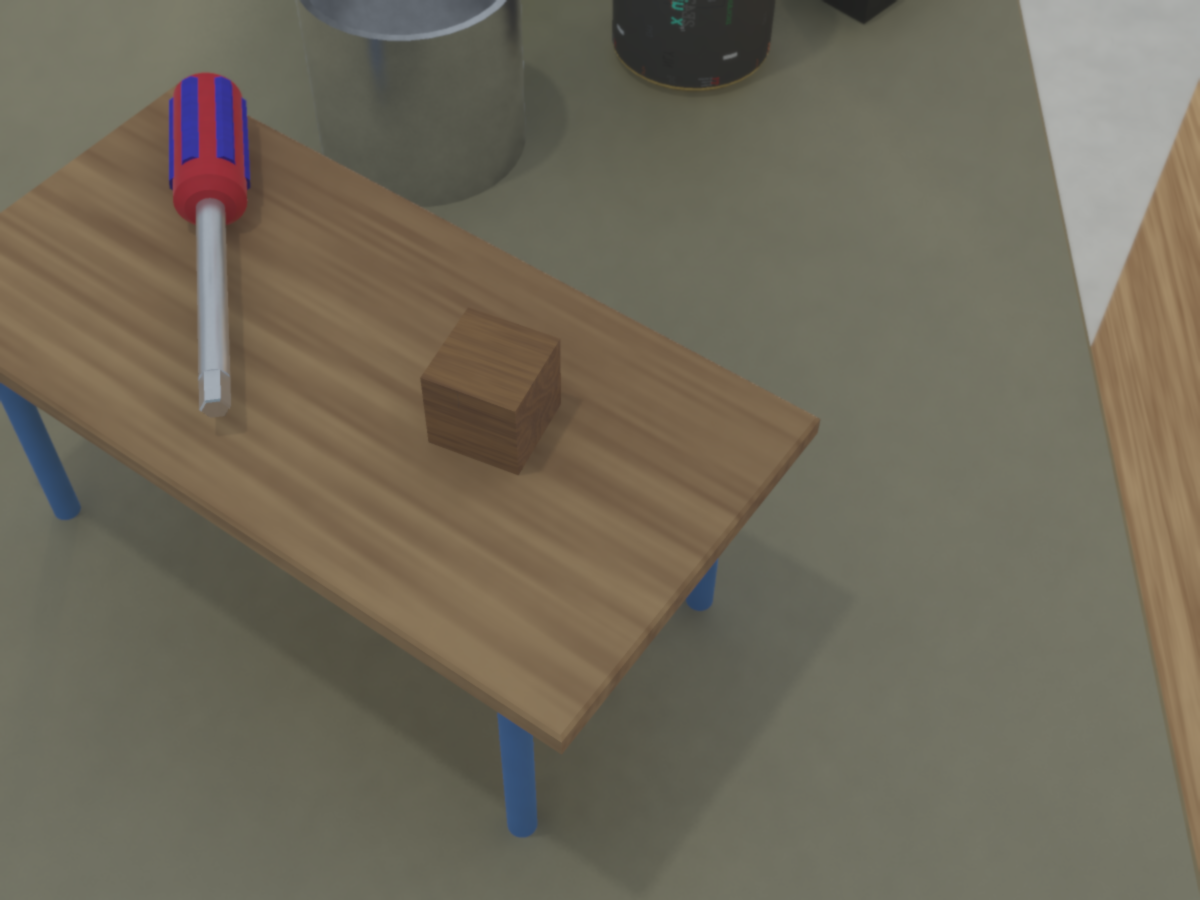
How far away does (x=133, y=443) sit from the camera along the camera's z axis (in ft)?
1.270

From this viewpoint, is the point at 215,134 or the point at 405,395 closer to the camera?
the point at 405,395

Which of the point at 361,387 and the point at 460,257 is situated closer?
the point at 361,387

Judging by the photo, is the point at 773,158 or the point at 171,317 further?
the point at 773,158

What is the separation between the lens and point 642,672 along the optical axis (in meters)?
0.458

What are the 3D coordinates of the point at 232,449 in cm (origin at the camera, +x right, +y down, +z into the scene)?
(-9.3, 0.0, 38.6)

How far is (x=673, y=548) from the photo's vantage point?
1.212 feet

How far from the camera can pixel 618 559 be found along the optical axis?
36.7 cm

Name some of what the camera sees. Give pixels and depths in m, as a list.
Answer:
- screwdriver (210, 206): 0.419 m

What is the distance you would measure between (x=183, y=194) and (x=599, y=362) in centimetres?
12.5

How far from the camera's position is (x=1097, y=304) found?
1727mm

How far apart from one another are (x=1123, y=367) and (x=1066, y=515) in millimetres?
1119

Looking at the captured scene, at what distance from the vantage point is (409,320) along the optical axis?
41.4 cm

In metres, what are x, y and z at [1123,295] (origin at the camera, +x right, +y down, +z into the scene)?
(0.533, -0.157, 1.552)

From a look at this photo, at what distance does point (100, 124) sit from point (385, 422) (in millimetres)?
284

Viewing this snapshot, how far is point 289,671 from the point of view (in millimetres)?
457

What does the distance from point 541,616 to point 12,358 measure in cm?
16.2

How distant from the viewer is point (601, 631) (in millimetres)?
355
